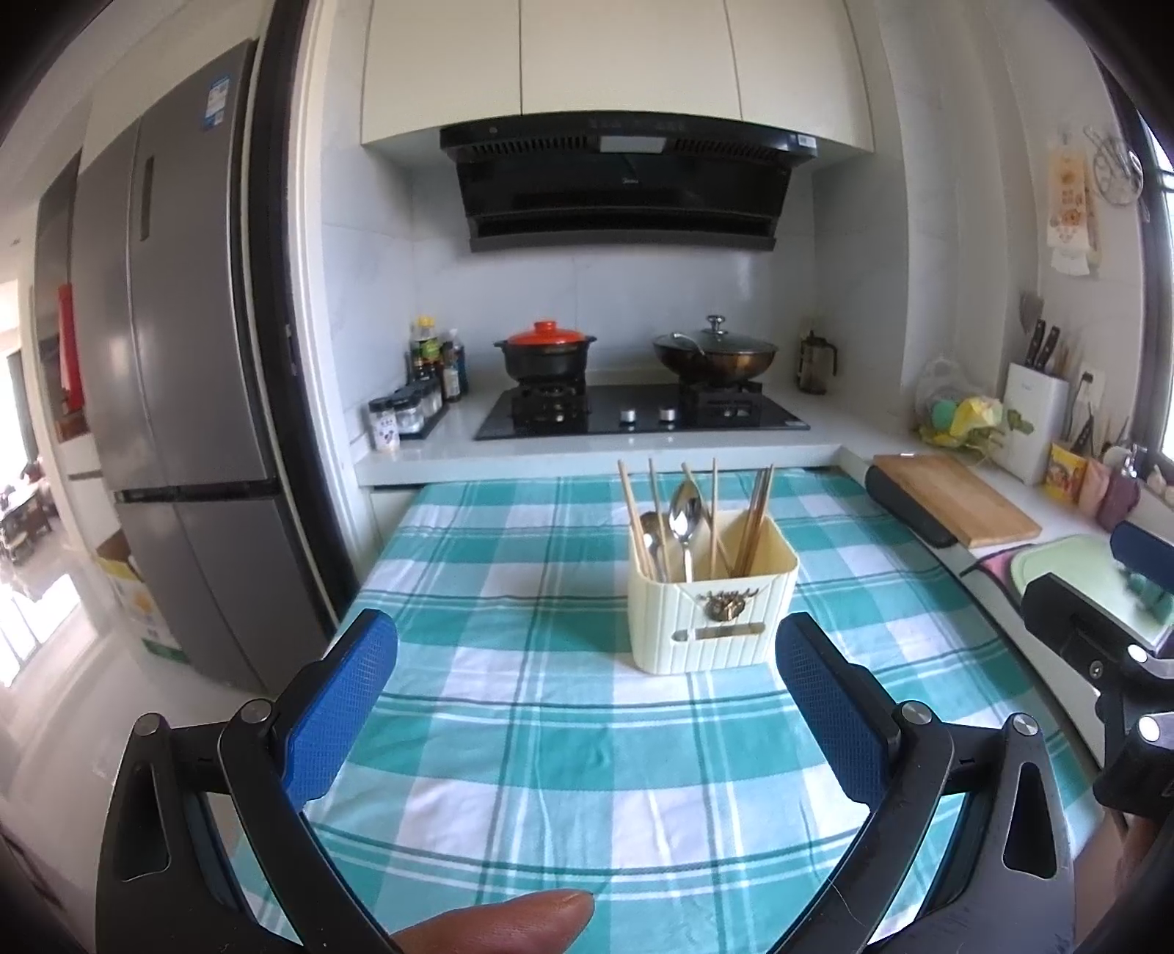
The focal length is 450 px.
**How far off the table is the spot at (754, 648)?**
0.026m

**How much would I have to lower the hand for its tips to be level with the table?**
0.280m

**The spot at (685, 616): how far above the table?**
0.082m

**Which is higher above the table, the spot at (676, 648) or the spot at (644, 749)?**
the spot at (676, 648)

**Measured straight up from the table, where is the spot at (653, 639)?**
0.052m

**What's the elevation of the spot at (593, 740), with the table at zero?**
0.000m

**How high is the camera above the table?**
0.368m

